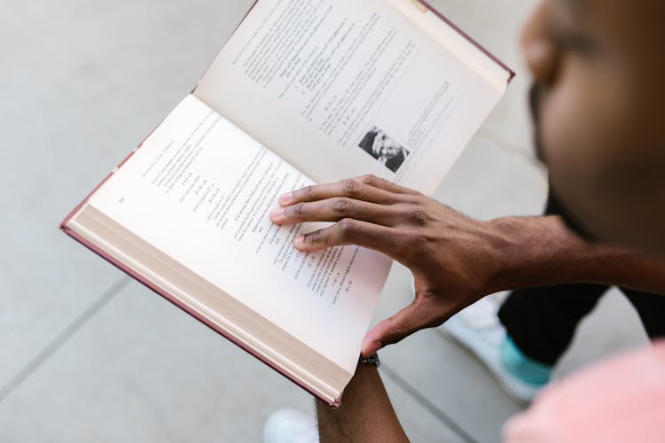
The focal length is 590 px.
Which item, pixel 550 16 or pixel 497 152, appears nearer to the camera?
pixel 550 16

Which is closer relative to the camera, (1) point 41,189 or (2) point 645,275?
(2) point 645,275

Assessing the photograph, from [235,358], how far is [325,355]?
0.55 m

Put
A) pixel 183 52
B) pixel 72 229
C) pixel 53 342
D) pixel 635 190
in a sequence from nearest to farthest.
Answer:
1. pixel 635 190
2. pixel 72 229
3. pixel 53 342
4. pixel 183 52

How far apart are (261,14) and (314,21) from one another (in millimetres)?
67

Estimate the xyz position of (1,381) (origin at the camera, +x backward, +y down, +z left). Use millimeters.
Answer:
(-1036, 279, 578)

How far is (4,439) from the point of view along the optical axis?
1004mm

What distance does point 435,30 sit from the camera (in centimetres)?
76

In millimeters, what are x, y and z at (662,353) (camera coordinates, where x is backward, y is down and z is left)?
(-349, 78, -194)

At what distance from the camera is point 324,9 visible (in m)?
0.74

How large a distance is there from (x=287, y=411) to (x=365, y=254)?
1.64ft

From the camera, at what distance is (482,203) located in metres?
1.35

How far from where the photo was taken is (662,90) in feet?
1.00

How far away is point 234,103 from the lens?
28.3 inches

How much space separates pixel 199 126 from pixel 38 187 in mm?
661

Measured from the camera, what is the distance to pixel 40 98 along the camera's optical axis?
1.26m

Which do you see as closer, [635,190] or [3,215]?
[635,190]

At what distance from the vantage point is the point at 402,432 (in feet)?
2.28

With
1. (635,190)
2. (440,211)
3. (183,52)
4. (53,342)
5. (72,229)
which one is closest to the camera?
(635,190)

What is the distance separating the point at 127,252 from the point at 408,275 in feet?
2.52

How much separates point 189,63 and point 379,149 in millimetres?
777

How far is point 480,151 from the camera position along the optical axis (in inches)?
55.3

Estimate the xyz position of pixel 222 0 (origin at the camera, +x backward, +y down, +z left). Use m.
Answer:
(-1.45, -0.54, 0.27)
